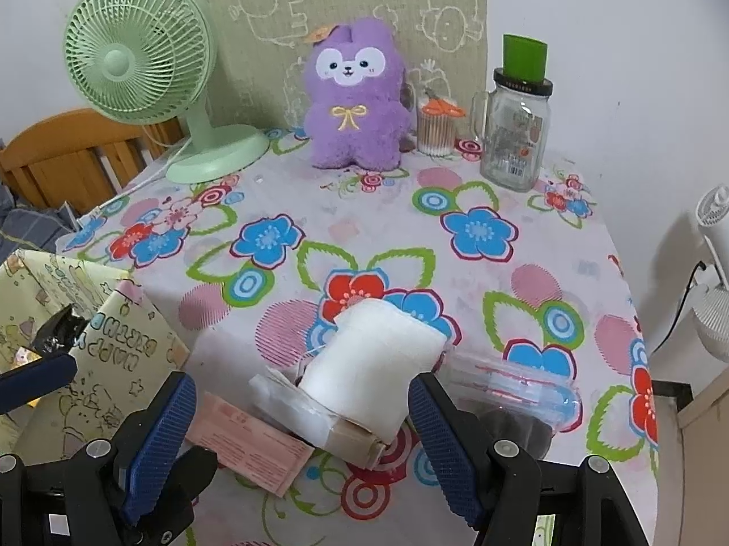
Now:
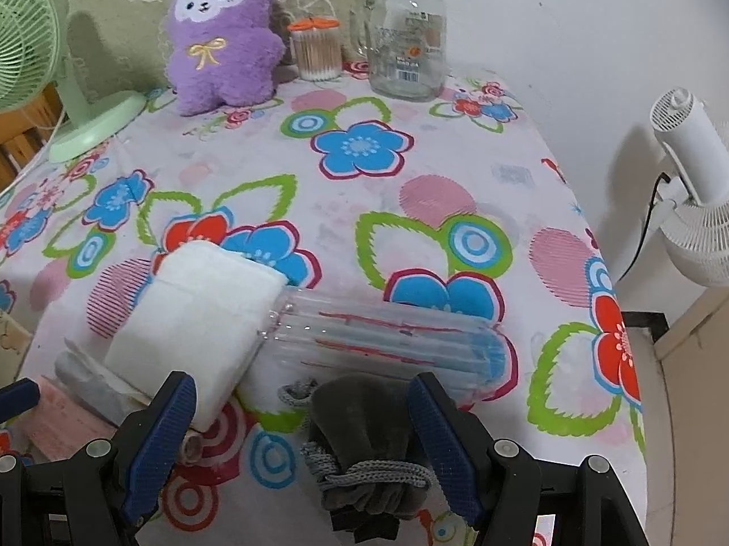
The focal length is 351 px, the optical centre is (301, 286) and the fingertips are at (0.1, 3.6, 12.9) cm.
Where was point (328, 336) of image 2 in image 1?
[478, 382]
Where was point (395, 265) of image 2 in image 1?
[509, 334]
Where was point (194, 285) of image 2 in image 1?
[381, 336]
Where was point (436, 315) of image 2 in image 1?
[537, 372]
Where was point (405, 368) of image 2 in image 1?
[523, 407]
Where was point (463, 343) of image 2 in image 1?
[553, 393]
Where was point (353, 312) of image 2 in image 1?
[492, 366]
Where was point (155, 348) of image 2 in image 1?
[354, 384]
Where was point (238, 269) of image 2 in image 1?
[412, 327]
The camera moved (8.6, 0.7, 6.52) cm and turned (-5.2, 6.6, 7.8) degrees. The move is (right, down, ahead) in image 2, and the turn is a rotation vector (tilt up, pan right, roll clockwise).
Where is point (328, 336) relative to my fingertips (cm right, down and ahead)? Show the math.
Match in image 1: (478, 382)
Lens distortion: too large to triangulate
Estimated depth ~ 14.9 cm
Right of the camera = (x - centre x) * depth / focal length = (328 - 301) * 14.9 / 351 = 1.1 cm
Down from the camera = (y - centre y) * depth / focal length = (336 - 286) * 14.9 / 351 = 2.1 cm
Offset = (right, down, depth) - fingertips = (1.1, 2.1, 14.9) - (0.1, 3.6, 12.9) = (1.0, -1.5, 2.0) cm
Between the fingers? no
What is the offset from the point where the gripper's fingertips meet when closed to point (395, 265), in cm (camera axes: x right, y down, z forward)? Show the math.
Match in image 1: (509, 334)
Lens distortion: too large to triangulate
Estimated depth ~ 19.6 cm
Right of the camera ~ 5.4 cm
Down from the camera ~ -1.2 cm
Offset = (right, down, depth) - fingertips = (5.4, -1.2, 19.6) - (0.1, 3.6, 12.9) = (5.3, -4.8, 6.7) cm
Between the fingers? no
